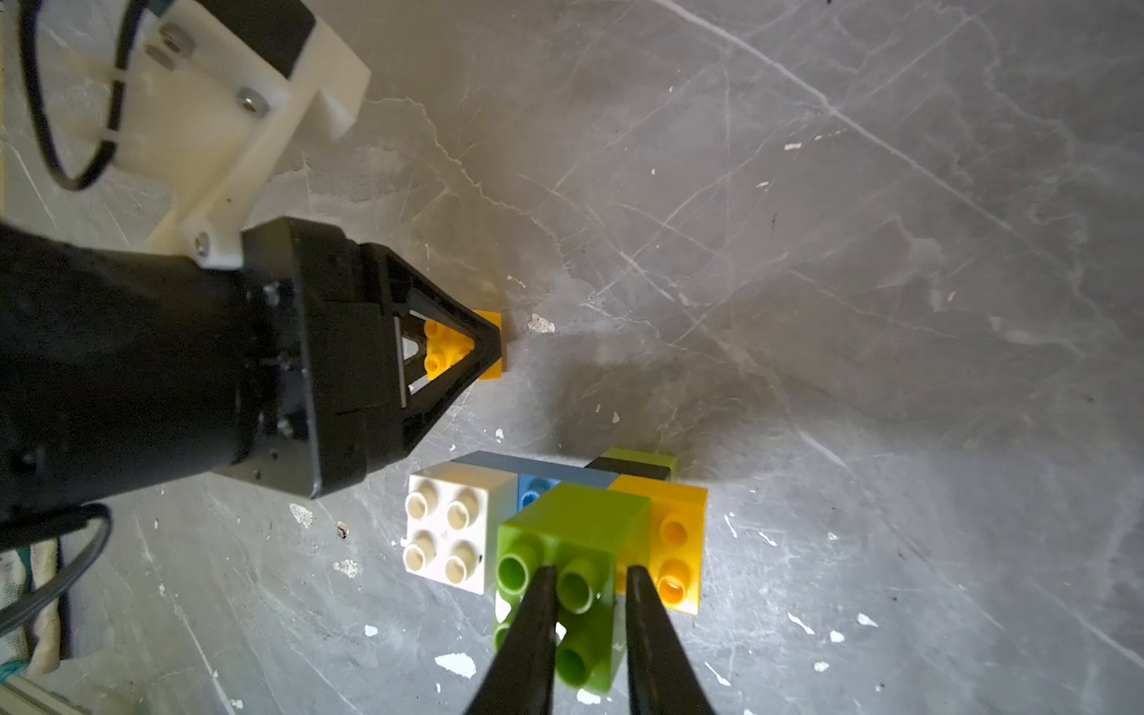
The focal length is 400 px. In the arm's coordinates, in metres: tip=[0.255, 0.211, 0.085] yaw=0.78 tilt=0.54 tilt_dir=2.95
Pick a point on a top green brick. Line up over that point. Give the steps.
Top green brick: at (575, 526)
Where the gripper would land: (589, 586)
Error right in the picture ≈ -0.002 m
Error up in the picture ≈ 0.015 m
Picture right, in the arm's axes = (cos(yaw), sin(yaw)) = (cos(0.78), sin(0.78)) = (0.711, 0.703)
Picture up, in the arm's axes = (-sin(yaw), cos(yaw)) = (-0.703, 0.711)
Move = error right × picture right + error up × picture up = -0.002 × (0.711, 0.703) + 0.015 × (-0.703, 0.711) = (-0.012, 0.009) m
New position = tip + move = (0.255, 0.211) + (-0.012, 0.009) = (0.243, 0.220) m
Length of the move = √((-0.012)² + 0.009²) = 0.015 m
Lined up to begin with (within 0.02 m)? 0.015 < 0.02, so yes
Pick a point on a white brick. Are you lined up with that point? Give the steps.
White brick: at (454, 532)
Where the gripper would land: (589, 586)
Error right in the picture ≈ -0.048 m
Error up in the picture ≈ 0.000 m
Picture right, in the arm's axes = (cos(yaw), sin(yaw)) = (cos(0.78), sin(0.78)) = (0.711, 0.703)
Picture up, in the arm's axes = (-sin(yaw), cos(yaw)) = (-0.703, 0.711)
Move = error right × picture right + error up × picture up = -0.048 × (0.711, 0.703) + 0.000 × (-0.703, 0.711) = (-0.034, -0.034) m
New position = tip + move = (0.255, 0.211) + (-0.034, -0.034) = (0.221, 0.177) m
Length of the move = √((-0.034)² + (-0.034)²) = 0.048 m
Lined up (within 0.02 m)? 0.048 ≥ 0.02, so no
